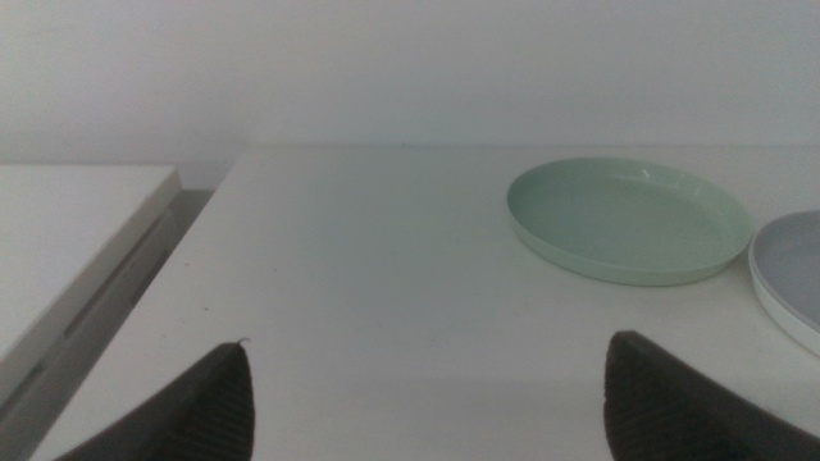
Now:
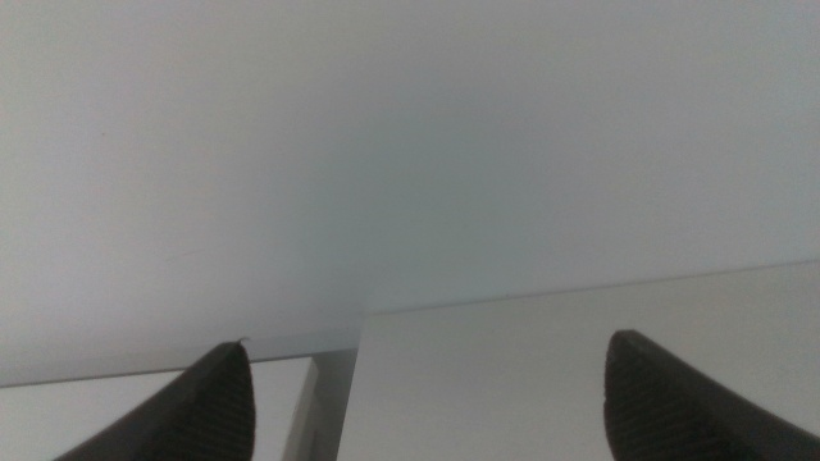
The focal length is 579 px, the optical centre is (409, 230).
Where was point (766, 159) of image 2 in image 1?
[662, 19]
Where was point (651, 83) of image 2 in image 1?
out of view
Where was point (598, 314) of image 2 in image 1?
[482, 160]
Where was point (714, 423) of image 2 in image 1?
on the gripper
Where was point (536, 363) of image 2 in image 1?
[411, 186]
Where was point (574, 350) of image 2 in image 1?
[452, 181]
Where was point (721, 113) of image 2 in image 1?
out of view
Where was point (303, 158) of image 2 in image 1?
out of view
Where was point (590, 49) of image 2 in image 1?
out of view
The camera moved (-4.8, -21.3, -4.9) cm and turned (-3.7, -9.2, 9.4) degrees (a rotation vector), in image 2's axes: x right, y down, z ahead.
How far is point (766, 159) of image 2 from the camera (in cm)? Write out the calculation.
Same point in image 1: (662, 19)
Lens distortion: small
Corrected for the turn = (662, 19) rotated by (3.7, 9.2, -9.4) degrees = (744, -97)
Disparity in y = -97 - 159 = -256 px
Pixels from centre = -97 - 230 = -327 px
Depth = (focal length * move down - pixels from centre * move ahead) / disparity = (579 * (-21.3) - (-327) * (-4.9)) / (-256) = (-12332.7 - 1602.3) / (-256) = -13935 / (-256) = 54.4 cm
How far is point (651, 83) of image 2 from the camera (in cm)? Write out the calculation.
Same point in image 1: out of view, so can't triangulate
Depth by eye ~ 52.5 cm
